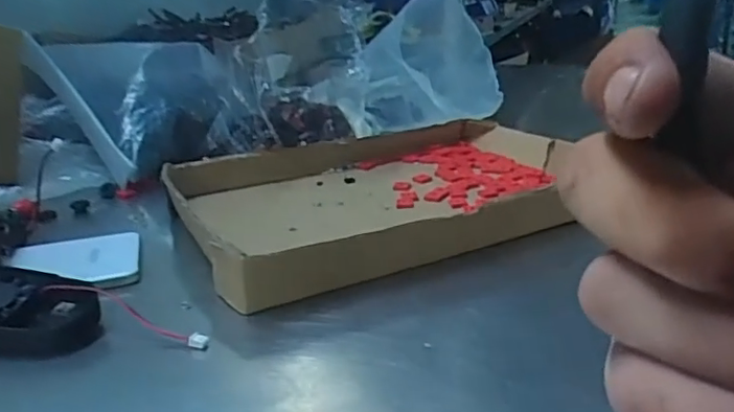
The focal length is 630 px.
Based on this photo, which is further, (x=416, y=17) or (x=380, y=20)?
(x=380, y=20)

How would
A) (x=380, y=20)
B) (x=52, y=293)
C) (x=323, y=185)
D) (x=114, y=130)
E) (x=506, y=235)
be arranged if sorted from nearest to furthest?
(x=52, y=293) < (x=506, y=235) < (x=323, y=185) < (x=114, y=130) < (x=380, y=20)

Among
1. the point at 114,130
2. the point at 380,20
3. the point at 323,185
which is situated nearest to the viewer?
the point at 323,185

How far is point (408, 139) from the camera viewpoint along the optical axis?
24.50 inches

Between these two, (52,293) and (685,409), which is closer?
(685,409)

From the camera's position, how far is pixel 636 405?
5.08 inches

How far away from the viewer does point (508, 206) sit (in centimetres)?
41.5

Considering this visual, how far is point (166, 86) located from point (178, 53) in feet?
0.186

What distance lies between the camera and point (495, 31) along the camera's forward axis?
1.626m

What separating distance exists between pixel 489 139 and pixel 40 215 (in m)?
0.422

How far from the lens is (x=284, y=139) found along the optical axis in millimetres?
604

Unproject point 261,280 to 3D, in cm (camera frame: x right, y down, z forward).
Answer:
(-5.9, 4.2, 35.4)

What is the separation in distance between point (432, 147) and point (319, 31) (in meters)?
0.467

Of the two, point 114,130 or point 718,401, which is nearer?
point 718,401

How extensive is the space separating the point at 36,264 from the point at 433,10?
50.1cm

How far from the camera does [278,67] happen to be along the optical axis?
0.688m

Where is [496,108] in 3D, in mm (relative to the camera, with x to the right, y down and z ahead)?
(150, -114, 732)

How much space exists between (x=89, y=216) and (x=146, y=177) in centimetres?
6.8

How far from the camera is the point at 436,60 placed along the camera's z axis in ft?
2.547

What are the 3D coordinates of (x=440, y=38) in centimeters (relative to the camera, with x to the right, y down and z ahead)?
(8.6, -19.6, 73.6)

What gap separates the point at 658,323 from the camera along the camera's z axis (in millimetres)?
122

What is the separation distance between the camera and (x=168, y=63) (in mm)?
673

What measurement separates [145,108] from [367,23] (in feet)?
2.682
